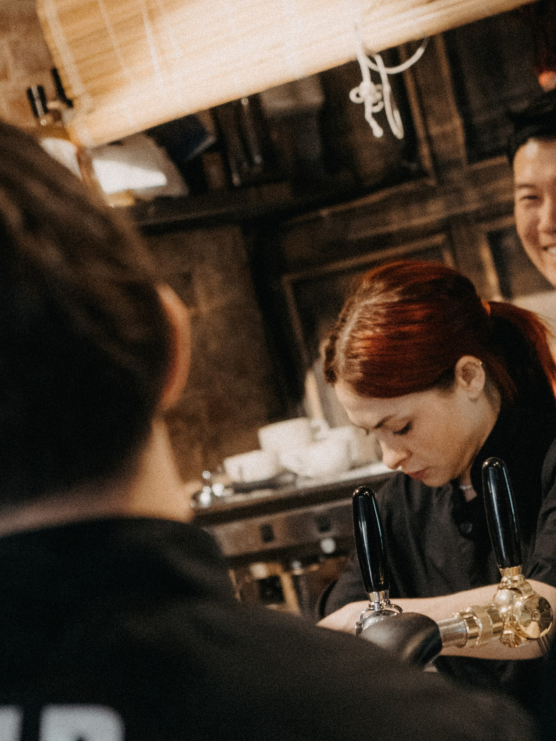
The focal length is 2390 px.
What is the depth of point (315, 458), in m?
3.195
